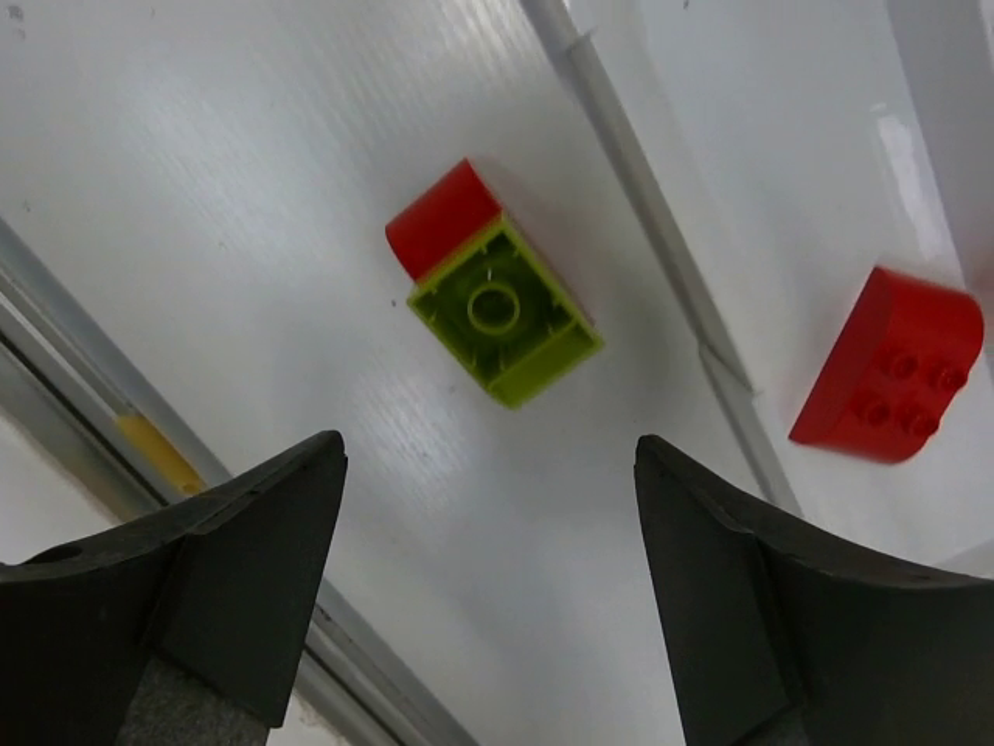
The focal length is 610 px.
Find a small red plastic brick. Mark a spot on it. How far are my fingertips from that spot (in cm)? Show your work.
Where the fingertips would meet: pixel (486, 447), depth ≈ 14.9 cm
Small red plastic brick: pixel (906, 350), depth ≈ 17.9 cm
Ahead = object depth − fingertip depth = 17.9 − 14.9 = 3.0 cm
Right of the fingertips ≈ 12.3 cm
Down from the fingertips ≈ -2.4 cm
Distance = √(ahead² + right² + down²) = √(3.0² + 12.3² + (-2.4)²) = 12.9 cm
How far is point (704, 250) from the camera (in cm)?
18.7
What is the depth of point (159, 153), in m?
0.175
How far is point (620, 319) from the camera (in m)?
0.198
